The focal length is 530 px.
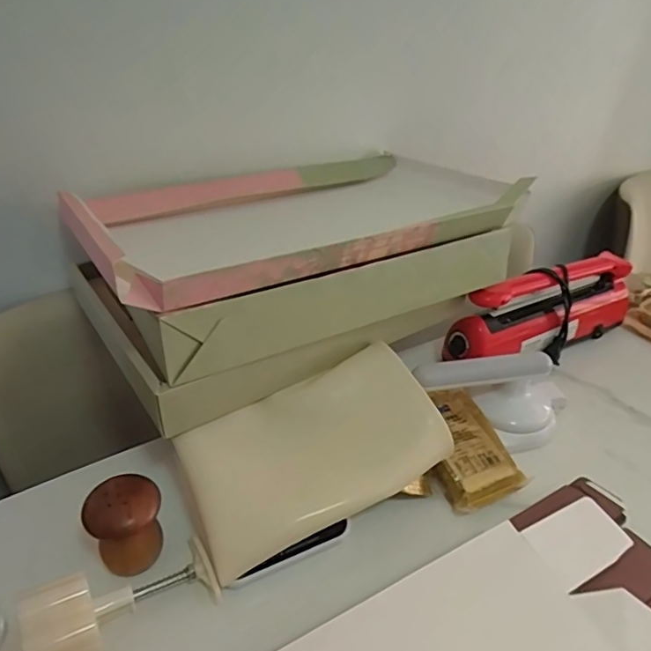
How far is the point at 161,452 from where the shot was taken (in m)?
0.592

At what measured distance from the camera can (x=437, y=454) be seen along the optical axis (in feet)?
1.698

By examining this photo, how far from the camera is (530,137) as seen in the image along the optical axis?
1.061m

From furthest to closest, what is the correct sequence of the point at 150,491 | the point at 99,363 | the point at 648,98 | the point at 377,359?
the point at 648,98 → the point at 99,363 → the point at 377,359 → the point at 150,491

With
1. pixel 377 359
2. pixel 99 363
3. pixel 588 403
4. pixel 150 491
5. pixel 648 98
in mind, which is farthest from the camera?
pixel 648 98

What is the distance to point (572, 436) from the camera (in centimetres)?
61.5

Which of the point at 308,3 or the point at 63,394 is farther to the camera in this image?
the point at 63,394

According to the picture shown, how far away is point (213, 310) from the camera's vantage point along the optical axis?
18.16 inches

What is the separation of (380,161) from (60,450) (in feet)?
2.097

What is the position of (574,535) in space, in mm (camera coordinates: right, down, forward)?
(228, 192, 480)

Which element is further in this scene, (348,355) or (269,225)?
(269,225)

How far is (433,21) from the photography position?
811mm

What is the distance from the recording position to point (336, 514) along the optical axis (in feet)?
1.568

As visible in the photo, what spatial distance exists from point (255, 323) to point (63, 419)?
16.84 inches

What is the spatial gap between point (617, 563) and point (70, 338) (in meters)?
0.679

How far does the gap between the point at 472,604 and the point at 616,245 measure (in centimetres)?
96.7

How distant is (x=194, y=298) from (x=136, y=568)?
9.59 inches

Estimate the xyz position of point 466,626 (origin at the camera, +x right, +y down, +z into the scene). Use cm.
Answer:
(10.9, 23.3, 40.5)

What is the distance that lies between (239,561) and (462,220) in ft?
1.323

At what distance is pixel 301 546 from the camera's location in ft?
1.547

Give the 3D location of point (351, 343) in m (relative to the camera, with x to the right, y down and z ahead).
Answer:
(0.028, 0.019, 0.566)

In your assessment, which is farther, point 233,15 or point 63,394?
point 63,394

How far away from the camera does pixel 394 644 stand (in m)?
0.389
